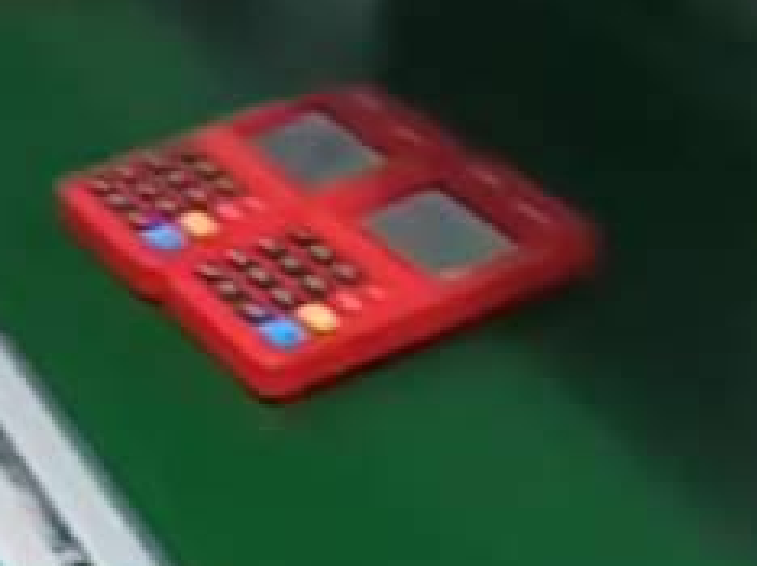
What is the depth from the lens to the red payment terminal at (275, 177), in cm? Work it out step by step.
Edges: (86, 249), (394, 98)
Actual size parallel to the image plane: about 12.5 cm
Size in pixels = sqrt((394 - 86)^2 + (249 - 98)^2) = 343 px
Focal length: about 1920 px
Distance = focal length * actual size / size in pixels = 1920 * 12.5 / 343 = 70.0 cm
